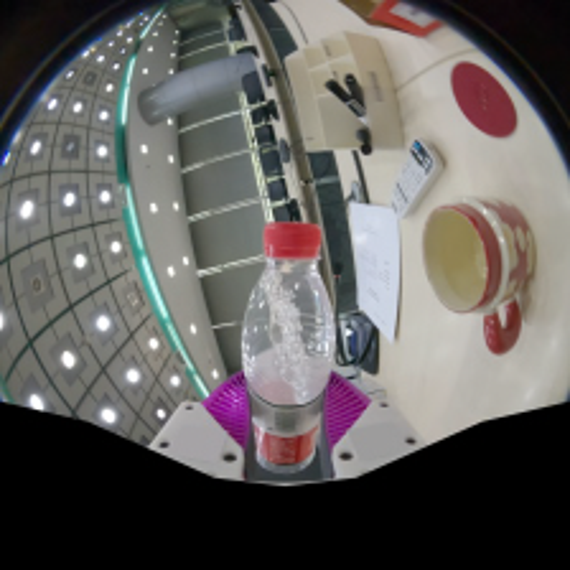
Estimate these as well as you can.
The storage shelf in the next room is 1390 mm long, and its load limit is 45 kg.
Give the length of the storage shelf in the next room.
The storage shelf in the next room is 1390 mm long.
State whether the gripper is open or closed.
The gripper is closed around a bottle.
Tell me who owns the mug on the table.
I can't tell who owns the mug from this photo.
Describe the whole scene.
A gripper with purple pads holds a clear plastic bottle with a red cap in a large indoor space, seen sideways through a fisheye lens. To the right is a pale tabletop with a mug, a round red coaster-like disc, a remote-like device, a sheet of paper and a beige box. To the left are a ceiling with many lights, a thick column and a row of dark chairs.
Measure the point at 220,123 to the red-and-cream mug seen at 474,255, straight line. (in feet)
That's roughly 19.7ft.
ok so the point at 179,245 and the red-and-cream mug seen at 474,255, which one is further away from the camera in this shot
That would be the point at 179,245.
